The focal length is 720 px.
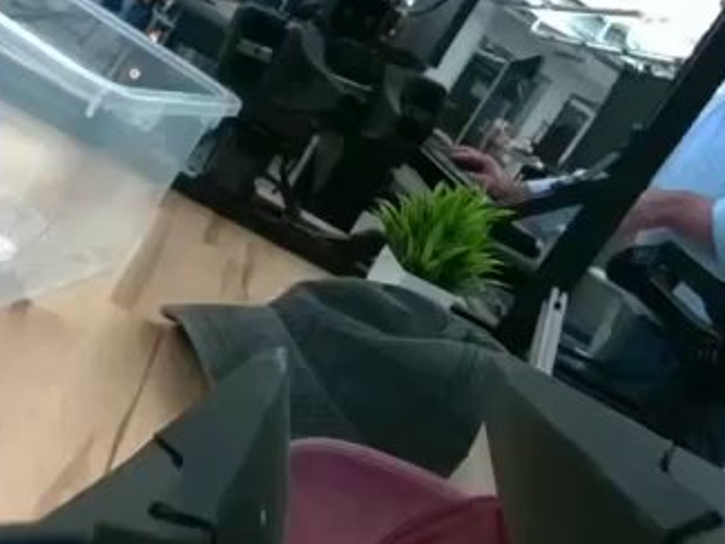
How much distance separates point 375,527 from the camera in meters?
0.371

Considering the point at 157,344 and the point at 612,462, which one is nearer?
the point at 612,462

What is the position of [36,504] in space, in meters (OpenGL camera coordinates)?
(-0.132, -0.094, -0.286)

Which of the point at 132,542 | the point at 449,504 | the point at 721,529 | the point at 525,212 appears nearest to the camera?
the point at 132,542

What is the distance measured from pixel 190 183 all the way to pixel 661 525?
27.10 inches

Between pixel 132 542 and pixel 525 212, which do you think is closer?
pixel 132 542

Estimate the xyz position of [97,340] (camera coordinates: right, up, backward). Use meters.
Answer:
(-0.146, -0.037, -0.392)

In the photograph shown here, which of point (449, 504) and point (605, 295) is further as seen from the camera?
point (605, 295)

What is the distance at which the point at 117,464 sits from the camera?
328 millimetres

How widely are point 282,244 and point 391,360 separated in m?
0.306

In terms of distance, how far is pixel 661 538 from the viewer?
63 mm

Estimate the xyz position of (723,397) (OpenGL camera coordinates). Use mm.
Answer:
(416, -145, -850)

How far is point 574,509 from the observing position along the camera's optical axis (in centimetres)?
7.9

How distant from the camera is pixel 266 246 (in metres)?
0.697

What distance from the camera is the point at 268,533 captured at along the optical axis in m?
0.084

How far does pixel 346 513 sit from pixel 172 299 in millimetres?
192

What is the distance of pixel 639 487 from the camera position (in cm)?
6.9

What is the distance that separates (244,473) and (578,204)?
0.772m

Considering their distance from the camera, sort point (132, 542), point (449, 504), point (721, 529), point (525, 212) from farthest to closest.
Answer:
point (525, 212) > point (449, 504) > point (721, 529) > point (132, 542)

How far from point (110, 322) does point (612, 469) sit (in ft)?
1.246

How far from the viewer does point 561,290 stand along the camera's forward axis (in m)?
0.823

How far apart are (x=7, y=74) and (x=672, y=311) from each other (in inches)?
29.07

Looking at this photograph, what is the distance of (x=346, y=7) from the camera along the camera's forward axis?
56.8 centimetres
